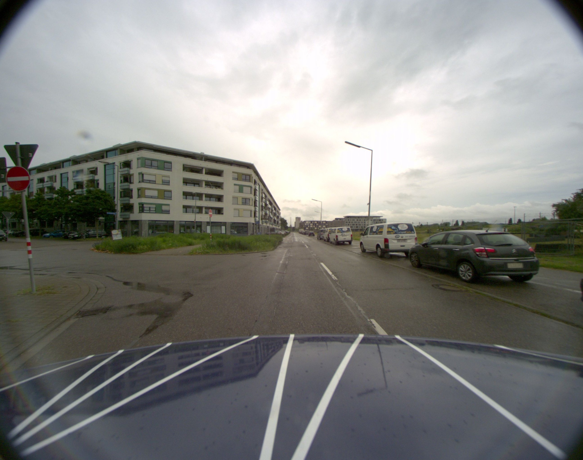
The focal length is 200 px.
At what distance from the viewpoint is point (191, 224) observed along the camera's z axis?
42.2m

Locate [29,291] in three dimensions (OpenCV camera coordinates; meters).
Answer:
(-6.38, 1.43, 4.97)

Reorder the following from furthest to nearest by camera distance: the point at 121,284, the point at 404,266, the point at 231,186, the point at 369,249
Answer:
the point at 231,186, the point at 369,249, the point at 404,266, the point at 121,284

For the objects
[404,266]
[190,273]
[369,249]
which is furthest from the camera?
[369,249]

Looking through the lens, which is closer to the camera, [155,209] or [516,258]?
[516,258]

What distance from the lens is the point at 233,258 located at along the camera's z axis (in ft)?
39.8

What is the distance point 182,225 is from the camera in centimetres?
4706

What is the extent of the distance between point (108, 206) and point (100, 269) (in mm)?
32920

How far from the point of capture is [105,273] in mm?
8043

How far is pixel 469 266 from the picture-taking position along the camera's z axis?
6127 millimetres

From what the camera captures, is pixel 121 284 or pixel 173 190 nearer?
pixel 121 284

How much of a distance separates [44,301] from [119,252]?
10.3m

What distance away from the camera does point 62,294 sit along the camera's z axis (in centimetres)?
549

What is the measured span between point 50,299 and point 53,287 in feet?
5.47

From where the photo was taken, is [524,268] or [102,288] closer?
[524,268]

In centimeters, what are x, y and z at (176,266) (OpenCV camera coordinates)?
(-547, 161, 962)

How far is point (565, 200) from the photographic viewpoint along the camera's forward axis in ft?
114

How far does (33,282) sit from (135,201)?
38.3 meters

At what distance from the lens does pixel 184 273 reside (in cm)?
809

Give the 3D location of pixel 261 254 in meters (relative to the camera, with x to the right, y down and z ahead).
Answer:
(-2.31, 1.64, 15.30)

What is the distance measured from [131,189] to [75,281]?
4038 centimetres

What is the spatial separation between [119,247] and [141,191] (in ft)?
99.0

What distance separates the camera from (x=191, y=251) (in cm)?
1580
